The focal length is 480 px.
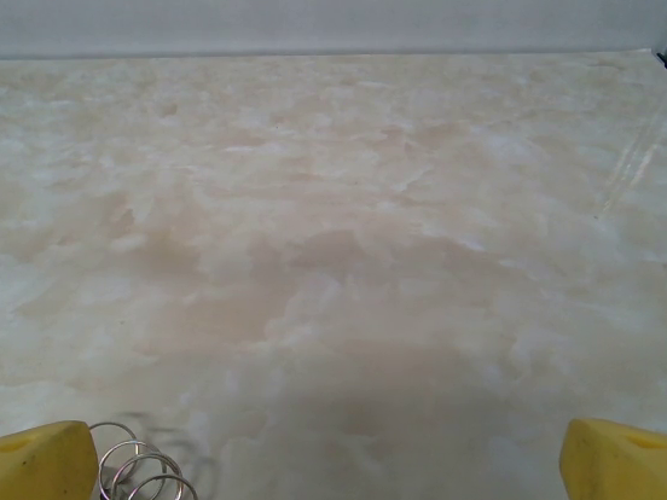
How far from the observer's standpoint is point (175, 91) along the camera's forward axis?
35.7 centimetres

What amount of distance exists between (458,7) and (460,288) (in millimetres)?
293

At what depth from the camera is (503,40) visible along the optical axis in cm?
42.3

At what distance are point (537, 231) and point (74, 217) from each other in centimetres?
25.0

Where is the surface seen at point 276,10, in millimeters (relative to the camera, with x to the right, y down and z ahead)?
(-49, -205, 411)

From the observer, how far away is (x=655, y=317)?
0.212 m

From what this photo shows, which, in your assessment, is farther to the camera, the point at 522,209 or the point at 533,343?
the point at 522,209

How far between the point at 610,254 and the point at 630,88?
0.601 feet

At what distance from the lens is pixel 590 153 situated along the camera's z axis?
0.974 feet

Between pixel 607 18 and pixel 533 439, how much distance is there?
39.2 centimetres

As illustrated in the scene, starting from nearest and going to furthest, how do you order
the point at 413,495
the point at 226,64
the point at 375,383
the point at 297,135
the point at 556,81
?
the point at 413,495 < the point at 375,383 < the point at 297,135 < the point at 556,81 < the point at 226,64

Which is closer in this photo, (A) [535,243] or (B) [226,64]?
(A) [535,243]

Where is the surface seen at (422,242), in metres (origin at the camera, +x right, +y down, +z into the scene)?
(0.045, -0.004, 0.245)

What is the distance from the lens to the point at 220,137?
313 mm

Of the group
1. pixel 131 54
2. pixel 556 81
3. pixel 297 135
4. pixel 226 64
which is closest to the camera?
pixel 297 135

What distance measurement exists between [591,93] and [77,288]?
1.173 feet

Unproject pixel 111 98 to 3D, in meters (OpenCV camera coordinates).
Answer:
(-0.164, -0.112, 0.351)

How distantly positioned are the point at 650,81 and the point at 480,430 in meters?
0.321

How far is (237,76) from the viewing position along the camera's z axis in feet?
1.215

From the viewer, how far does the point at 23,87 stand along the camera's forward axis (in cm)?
36.4

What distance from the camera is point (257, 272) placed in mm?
232

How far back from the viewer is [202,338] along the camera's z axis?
205 mm
